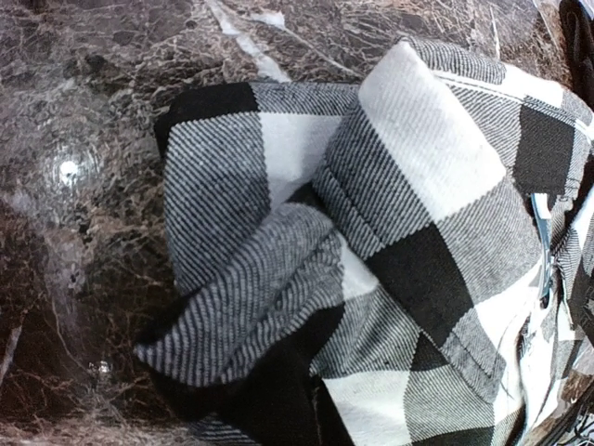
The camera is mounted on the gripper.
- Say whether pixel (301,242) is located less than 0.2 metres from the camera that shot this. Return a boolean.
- True
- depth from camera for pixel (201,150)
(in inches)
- That's 2.8 inches.
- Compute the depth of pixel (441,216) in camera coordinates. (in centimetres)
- Pixel (441,216) sits about 6.8 centimetres away.
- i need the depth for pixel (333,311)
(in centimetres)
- It's roughly 7.2 centimetres from the lens.
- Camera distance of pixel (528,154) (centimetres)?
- It's 7.9 centimetres away.
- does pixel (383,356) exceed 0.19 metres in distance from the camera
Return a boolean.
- False
